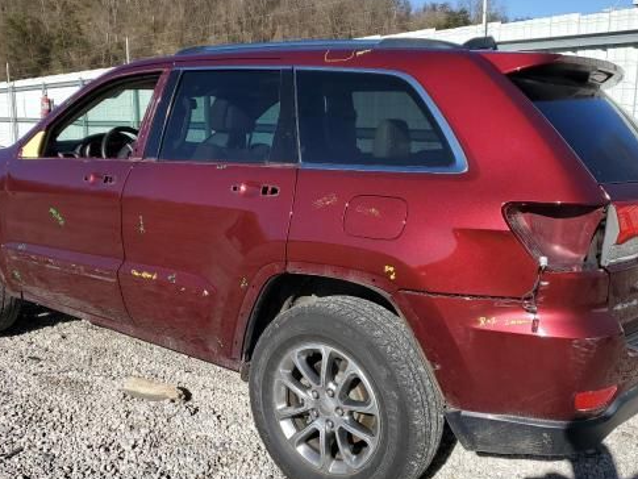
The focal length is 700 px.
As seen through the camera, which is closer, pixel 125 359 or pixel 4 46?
pixel 125 359

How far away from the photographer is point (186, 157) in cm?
345

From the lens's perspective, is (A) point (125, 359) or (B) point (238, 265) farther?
(A) point (125, 359)

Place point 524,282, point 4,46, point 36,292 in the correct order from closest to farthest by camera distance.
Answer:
point 524,282 → point 36,292 → point 4,46

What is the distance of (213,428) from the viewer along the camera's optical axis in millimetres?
3503

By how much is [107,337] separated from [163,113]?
1949 millimetres

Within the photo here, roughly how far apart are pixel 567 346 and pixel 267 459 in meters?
1.54

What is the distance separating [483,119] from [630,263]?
0.74 meters

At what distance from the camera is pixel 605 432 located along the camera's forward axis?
8.10 ft

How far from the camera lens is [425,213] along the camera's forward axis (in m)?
2.53

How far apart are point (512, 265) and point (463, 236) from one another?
20 cm

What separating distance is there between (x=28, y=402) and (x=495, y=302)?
106 inches

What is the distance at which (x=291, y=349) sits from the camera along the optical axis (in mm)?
2890

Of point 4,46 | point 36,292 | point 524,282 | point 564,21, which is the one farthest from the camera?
point 4,46

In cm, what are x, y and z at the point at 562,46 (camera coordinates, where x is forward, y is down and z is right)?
(730, -200, 253)

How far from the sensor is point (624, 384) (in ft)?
8.20

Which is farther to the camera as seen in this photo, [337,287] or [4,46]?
[4,46]

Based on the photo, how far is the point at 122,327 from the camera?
12.5ft

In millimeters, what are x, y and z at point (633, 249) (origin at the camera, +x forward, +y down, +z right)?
(2505, 36, 1135)

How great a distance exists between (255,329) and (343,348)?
632mm

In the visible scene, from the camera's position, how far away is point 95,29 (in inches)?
3014

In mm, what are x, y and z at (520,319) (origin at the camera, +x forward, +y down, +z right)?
(2348, 270, 683)

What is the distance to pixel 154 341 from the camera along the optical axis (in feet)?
12.0
